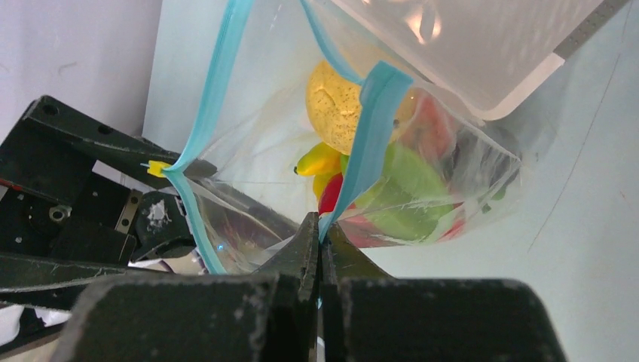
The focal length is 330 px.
[request] How much depth separates the point at column 374, row 320 from the point at column 486, row 41?
[reply] 11.3 inches
[request] what is distance of the point at column 0, row 198 to the camera
[reply] 7.8 inches
[request] I want to know how far the point at column 578, row 127 is from the camera.
[reply] 11.3 inches
[request] Find the distance between the point at column 345, row 145 and the camera.
[reply] 7.4 inches
[request] From this vantage point, how far off is the point at column 493, row 161?
[reply] 12.3 inches
[request] What's the camera depth reading for the point at column 493, row 51?
[reply] 12.4 inches
[request] How far is the point at column 493, row 161 located from the point at column 374, row 320?
[reply] 12.8 inches
